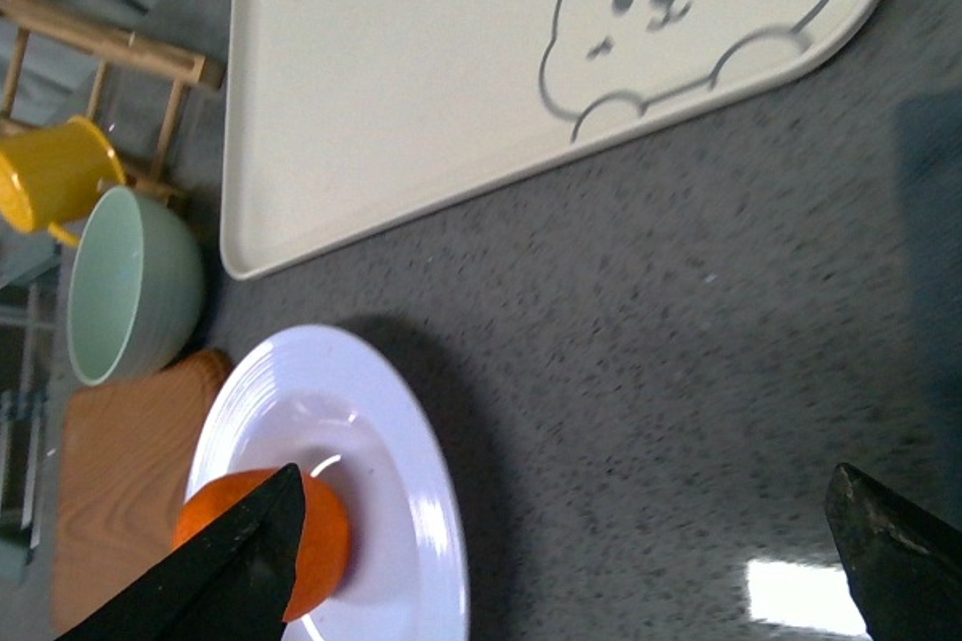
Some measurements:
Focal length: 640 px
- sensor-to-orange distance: 28.0 cm.
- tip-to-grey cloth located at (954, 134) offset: 10.7 cm to the right, 3.4 cm up, 9.0 cm forward.
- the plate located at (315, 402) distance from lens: 31.2 cm.
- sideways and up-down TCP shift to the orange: 8.6 cm to the left, 15.3 cm down.
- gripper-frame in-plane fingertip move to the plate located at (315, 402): 9.9 cm to the left, 11.3 cm down.
